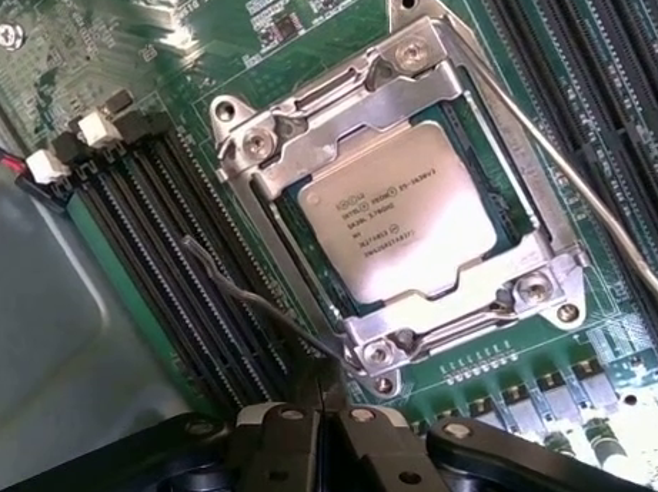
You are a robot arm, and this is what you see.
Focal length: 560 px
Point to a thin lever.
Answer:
(266, 305)
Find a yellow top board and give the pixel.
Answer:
I can't answer that: there isn't a yellow top board in the photo.
